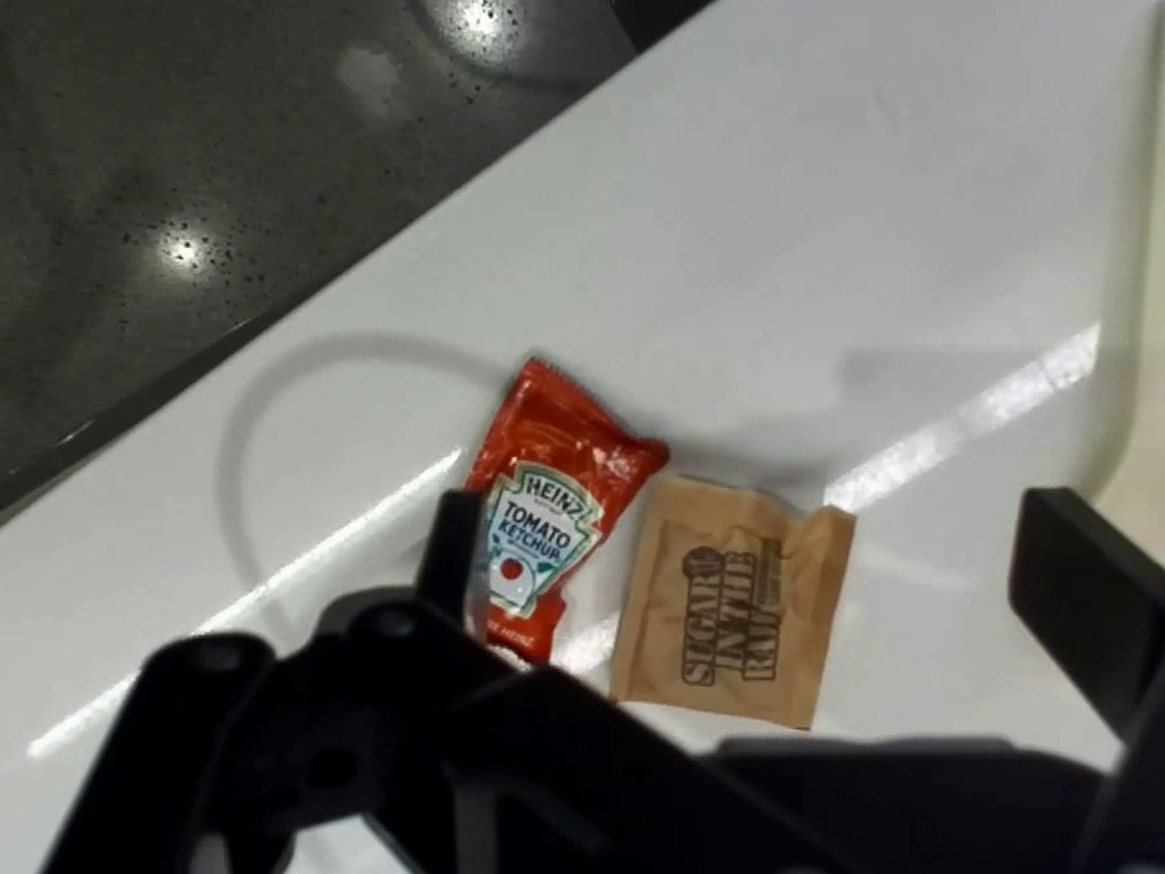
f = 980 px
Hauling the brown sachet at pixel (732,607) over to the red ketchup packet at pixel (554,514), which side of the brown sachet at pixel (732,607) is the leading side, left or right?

left

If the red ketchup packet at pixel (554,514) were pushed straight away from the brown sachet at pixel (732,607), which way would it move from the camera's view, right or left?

left

